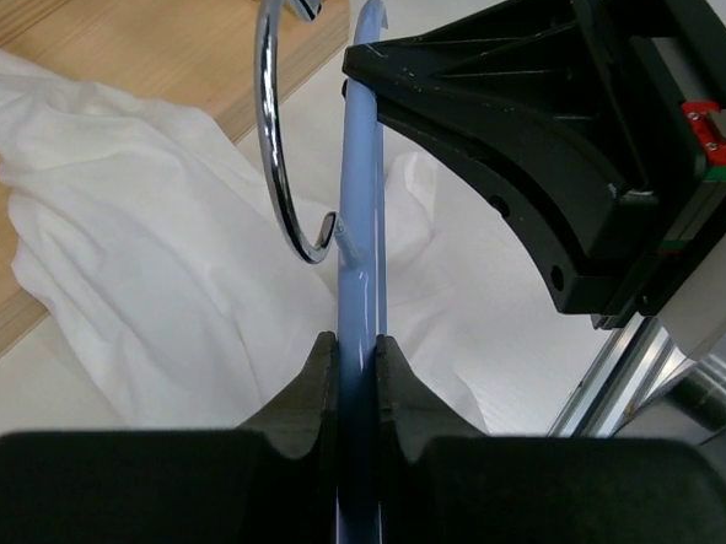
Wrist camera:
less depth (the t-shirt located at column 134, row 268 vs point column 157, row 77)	The t-shirt located at column 134, row 268.
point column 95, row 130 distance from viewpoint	13.6 inches.
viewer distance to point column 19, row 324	14.1 inches.
